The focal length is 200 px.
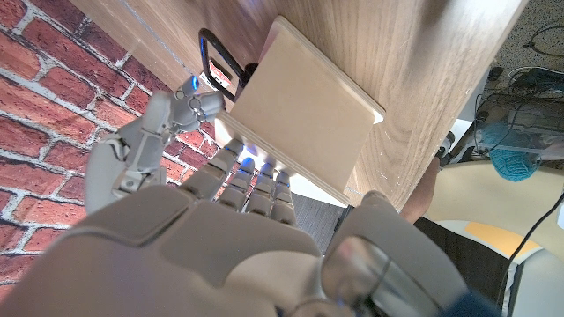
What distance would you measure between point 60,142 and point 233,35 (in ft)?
1.843

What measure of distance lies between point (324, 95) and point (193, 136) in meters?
0.748

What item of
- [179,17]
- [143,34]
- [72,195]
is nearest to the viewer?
[179,17]

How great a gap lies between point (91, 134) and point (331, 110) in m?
0.668

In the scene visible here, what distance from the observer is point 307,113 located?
0.156 m

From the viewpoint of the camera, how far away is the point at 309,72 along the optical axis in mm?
165

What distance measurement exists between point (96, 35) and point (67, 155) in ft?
0.944

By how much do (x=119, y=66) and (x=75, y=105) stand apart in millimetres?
139

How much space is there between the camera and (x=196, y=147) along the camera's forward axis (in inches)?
32.20

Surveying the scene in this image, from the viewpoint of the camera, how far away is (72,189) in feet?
1.746

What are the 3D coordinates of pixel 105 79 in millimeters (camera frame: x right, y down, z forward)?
(-477, -210, 523)

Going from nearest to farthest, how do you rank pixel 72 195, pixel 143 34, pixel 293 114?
pixel 293 114 → pixel 143 34 → pixel 72 195

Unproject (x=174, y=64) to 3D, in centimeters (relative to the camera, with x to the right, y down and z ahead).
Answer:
(-24.4, -20.6, 43.6)

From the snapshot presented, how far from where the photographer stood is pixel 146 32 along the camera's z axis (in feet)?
1.215

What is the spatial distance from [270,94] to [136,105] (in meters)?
0.633

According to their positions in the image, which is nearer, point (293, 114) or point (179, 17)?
point (293, 114)

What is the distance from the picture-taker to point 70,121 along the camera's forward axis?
494mm

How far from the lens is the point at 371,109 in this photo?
0.591ft

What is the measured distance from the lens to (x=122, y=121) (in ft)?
1.889

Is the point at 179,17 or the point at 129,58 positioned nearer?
the point at 179,17

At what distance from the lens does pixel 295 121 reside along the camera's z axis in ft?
0.495

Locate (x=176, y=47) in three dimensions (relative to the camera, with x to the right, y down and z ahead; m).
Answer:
(-0.199, -0.199, 0.361)

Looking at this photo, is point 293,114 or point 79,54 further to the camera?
point 79,54
